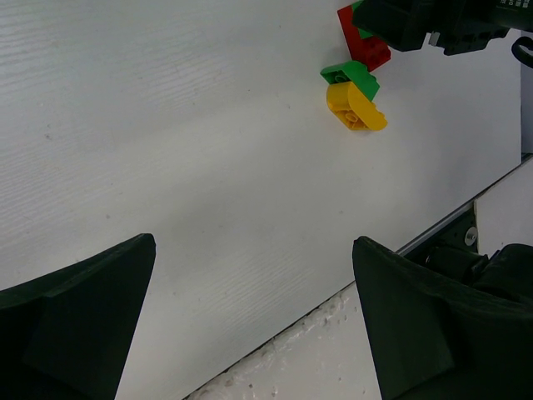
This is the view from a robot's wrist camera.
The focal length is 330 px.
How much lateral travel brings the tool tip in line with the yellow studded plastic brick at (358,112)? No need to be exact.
About 9 cm to the right.
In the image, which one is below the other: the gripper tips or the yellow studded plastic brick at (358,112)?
In the image, the gripper tips are below the yellow studded plastic brick at (358,112).
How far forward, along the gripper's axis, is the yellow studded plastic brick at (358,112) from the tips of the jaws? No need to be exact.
18 cm forward.
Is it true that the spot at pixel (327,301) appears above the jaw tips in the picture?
No.
